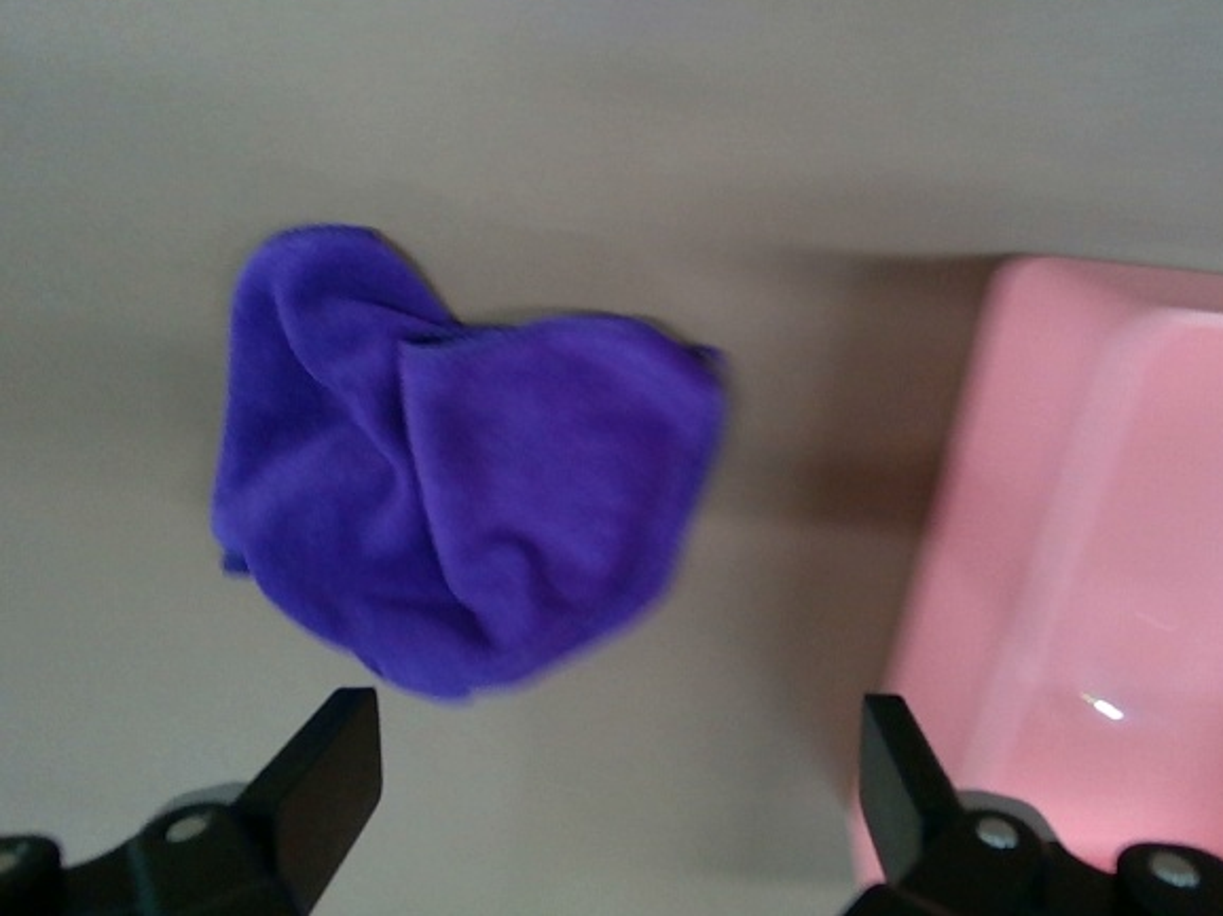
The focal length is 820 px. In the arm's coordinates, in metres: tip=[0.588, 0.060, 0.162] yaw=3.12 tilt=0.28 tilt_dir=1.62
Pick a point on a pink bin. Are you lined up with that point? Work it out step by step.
Pink bin: at (1143, 601)
Going straight down, the gripper lands at: (640, 416)
Error right in the image: about 0.219 m
Error up in the image: about -0.099 m
Image right, in the arm's axes = (cos(yaw), sin(yaw)) = (cos(3.12), sin(3.12)) = (-1.000, 0.022)
Image up, in the arm's axes = (-sin(yaw), cos(yaw)) = (-0.022, -1.000)
Move = error right * image right + error up * image up = 0.219 * (-1.000, 0.022) + (-0.099) * (-0.022, -1.000) = (-0.217, 0.104) m
New position = tip + move = (0.588, 0.060) + (-0.217, 0.104) = (0.371, 0.164) m
Length of the move = sqrt((-0.217)^2 + 0.104^2) = 0.241 m
Lined up (within 0.02 m)? 0.241 >= 0.02, so no
